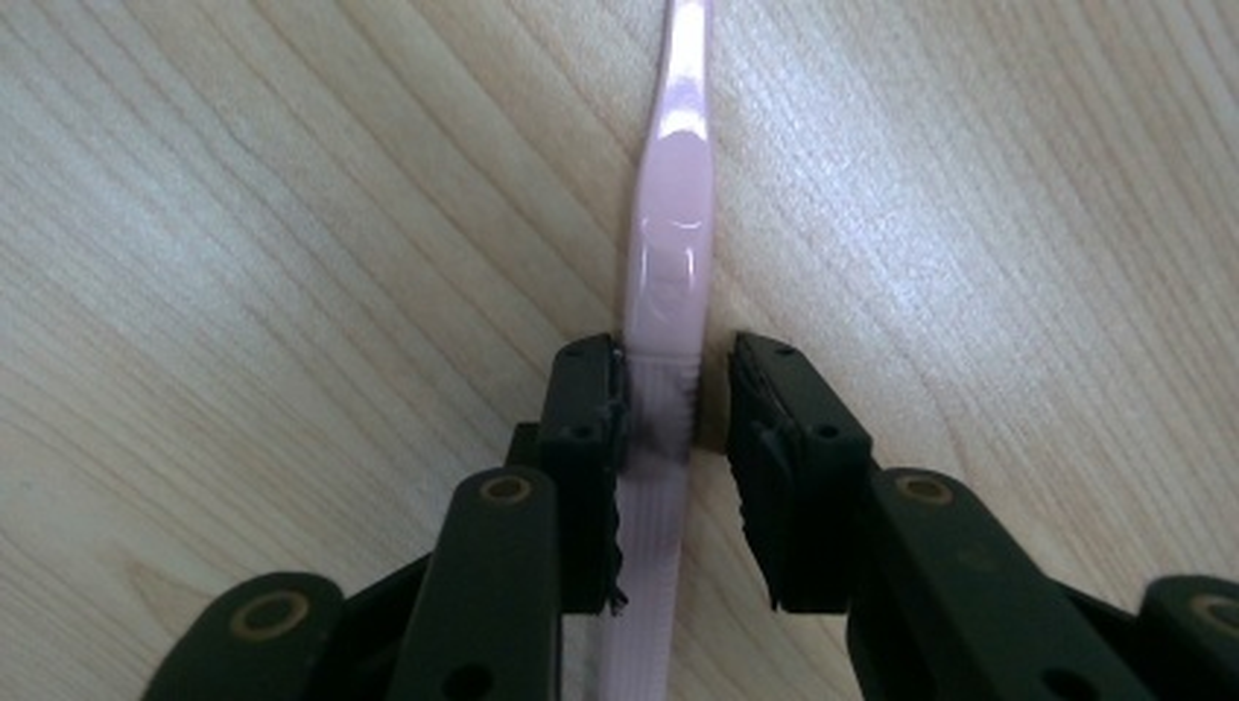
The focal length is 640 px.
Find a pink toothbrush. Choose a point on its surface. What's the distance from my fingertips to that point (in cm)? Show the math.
Where the fingertips would meet: pixel (668, 386), depth ≈ 11.2 cm
Pink toothbrush: pixel (673, 188), depth ≈ 8.8 cm
Forward = object depth - fingertip depth = 8.8 - 11.2 = -2.4 cm
Right of the fingertips ≈ -0.1 cm
Down from the fingertips ≈ -2.9 cm
Distance = √(forward² + right² + down²) = √((-2.4)² + (-0.1)² + (-2.9)²) = 3.8 cm
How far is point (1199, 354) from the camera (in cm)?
10.4
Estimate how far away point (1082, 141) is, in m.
0.10
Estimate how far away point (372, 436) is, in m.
0.11
